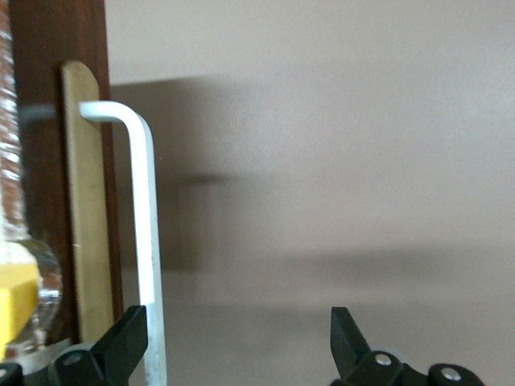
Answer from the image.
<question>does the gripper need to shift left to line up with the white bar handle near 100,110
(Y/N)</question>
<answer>Y</answer>
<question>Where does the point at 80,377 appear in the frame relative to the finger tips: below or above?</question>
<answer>below</answer>
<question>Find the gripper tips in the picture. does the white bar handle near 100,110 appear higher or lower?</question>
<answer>higher</answer>
